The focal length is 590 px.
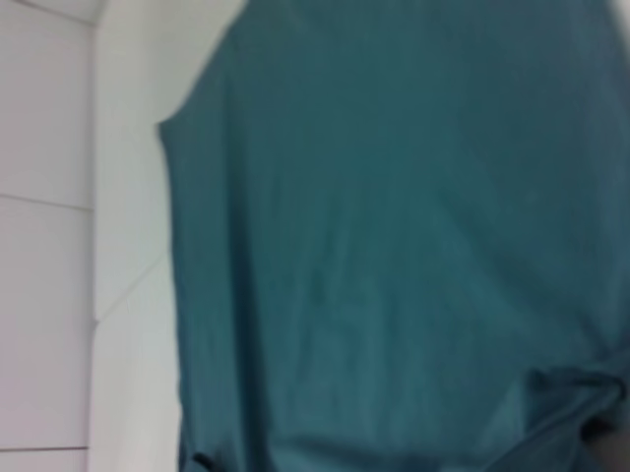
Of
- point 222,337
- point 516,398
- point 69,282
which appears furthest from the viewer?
point 69,282

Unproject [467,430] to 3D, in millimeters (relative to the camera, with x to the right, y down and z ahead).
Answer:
(71, 94, 294)

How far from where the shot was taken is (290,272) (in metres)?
0.45

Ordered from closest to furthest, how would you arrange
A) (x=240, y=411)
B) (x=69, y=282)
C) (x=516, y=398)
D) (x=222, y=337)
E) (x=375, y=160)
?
(x=516, y=398) → (x=375, y=160) → (x=240, y=411) → (x=222, y=337) → (x=69, y=282)

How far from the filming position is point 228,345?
51.8 cm

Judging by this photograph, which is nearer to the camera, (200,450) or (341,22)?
(341,22)

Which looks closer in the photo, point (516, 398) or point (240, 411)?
point (516, 398)

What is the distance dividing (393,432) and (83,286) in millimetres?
755

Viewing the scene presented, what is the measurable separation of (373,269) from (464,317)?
0.256ft

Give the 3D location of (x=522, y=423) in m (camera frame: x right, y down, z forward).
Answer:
(0.090, 0.082, 0.268)

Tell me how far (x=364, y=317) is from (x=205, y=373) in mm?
240

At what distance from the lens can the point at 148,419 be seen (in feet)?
2.24

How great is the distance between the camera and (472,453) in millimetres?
289

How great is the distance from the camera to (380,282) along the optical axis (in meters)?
0.36

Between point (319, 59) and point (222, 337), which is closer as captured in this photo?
point (319, 59)

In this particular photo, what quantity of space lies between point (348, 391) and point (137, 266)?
487mm

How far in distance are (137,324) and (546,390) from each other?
0.60 m

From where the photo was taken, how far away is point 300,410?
41.2 centimetres

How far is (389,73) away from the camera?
1.247 feet

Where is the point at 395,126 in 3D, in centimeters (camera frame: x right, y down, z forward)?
(4.6, -6.9, 36.8)

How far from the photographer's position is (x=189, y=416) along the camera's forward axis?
22.44 inches

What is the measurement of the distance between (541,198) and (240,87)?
364 millimetres

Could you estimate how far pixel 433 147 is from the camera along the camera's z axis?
13.26 inches
